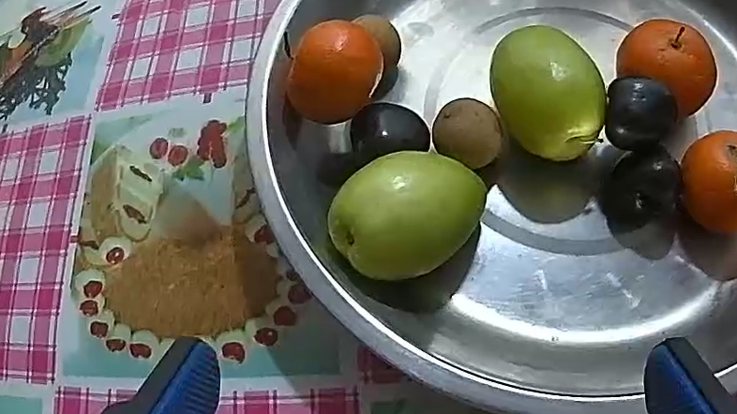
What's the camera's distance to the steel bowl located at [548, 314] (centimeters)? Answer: 18.2 cm.
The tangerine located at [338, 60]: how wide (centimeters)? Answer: 3.0 cm.
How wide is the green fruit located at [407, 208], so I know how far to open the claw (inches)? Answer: 1.7 in.
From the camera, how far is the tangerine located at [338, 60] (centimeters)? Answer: 18.2 cm.
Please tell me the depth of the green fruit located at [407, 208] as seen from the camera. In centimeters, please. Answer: 16.3 cm.
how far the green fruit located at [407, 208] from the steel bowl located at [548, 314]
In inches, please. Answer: 2.4 in.
